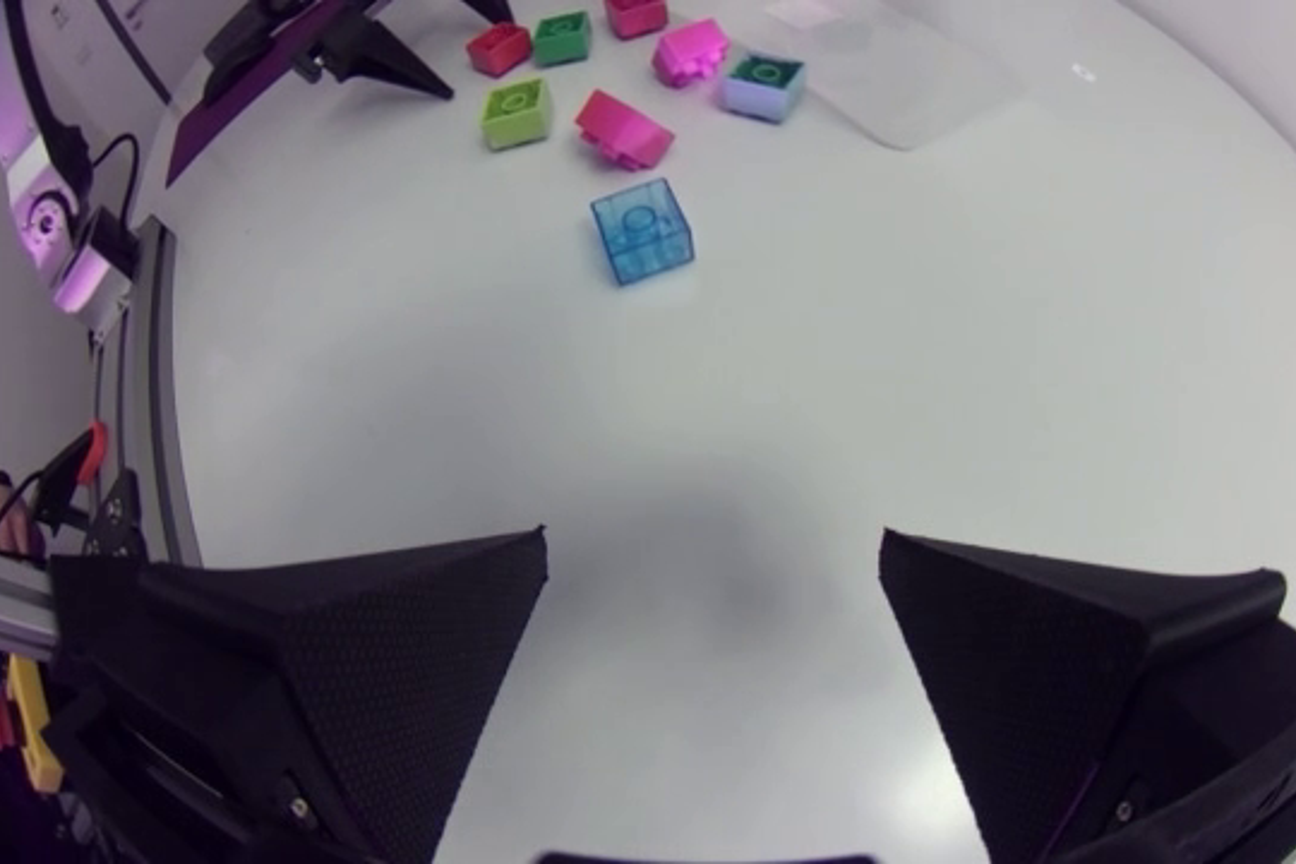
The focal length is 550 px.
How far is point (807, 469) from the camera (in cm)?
17.9
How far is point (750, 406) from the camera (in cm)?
18.8
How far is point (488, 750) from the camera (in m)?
0.146
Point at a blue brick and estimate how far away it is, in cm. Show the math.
Pixel: (642, 234)
Edge pixels: (604, 245), (683, 217)
Apparent size = √((683 − 604)² + (245 − 217)²) = 84 px
Real size ≈ 3.2 cm
Depth = focal length × real size / apparent size = 550 × 3.2 / 84 = 21.0 cm
